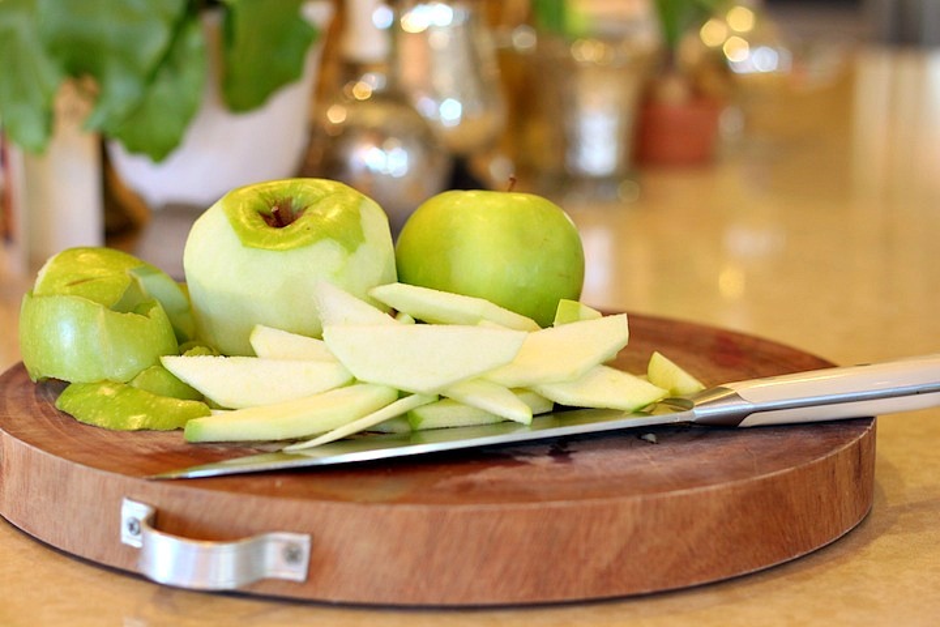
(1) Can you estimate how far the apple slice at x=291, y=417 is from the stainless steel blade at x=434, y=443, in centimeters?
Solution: 4.9 cm
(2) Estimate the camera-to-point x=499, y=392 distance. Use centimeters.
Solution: 75.7 cm
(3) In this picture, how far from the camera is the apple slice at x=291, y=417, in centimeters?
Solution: 73.7 cm
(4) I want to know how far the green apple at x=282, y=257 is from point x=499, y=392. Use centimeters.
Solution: 10.4 cm
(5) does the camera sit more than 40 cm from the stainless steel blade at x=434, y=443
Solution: yep
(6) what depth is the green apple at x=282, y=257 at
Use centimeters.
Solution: 80.6 cm
